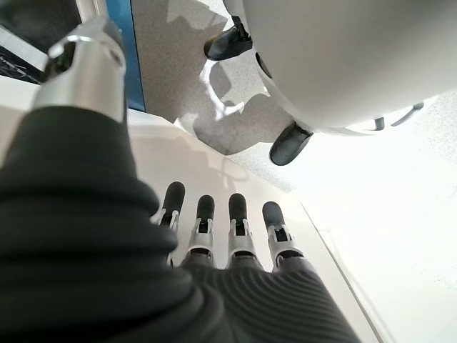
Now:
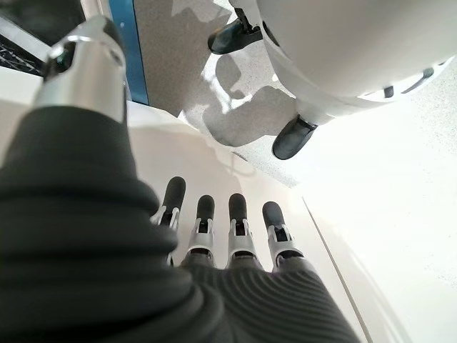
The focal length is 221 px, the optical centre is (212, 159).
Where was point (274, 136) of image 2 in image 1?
[270, 143]
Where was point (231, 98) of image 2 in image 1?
[225, 106]
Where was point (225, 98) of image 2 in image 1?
[219, 106]
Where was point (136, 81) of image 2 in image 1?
[132, 88]
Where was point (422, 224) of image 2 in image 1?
[417, 229]
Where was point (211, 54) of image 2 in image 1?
[207, 60]
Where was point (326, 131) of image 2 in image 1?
[322, 140]
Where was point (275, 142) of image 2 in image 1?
[272, 148]
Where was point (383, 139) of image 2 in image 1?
[377, 145]
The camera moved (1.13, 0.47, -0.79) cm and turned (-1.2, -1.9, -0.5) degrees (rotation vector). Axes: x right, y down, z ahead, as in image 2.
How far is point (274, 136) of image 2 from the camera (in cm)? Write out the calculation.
In image 1: (270, 143)
Lens distortion: small
Corrected for the turn = (270, 143) rotated by (1.2, 1.9, 0.5) degrees = (278, 139)
Shift in x = 278 - 274 = 4 px, too small to triangulate
Estimated depth ≈ 63.5 cm
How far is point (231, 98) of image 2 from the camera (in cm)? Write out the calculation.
In image 1: (225, 106)
Lens distortion: small
Corrected for the turn = (225, 106) rotated by (1.2, 1.9, 0.5) degrees = (233, 101)
Shift in y = 101 - 98 = 3 px, too small to triangulate
Estimated depth ≈ 63.8 cm
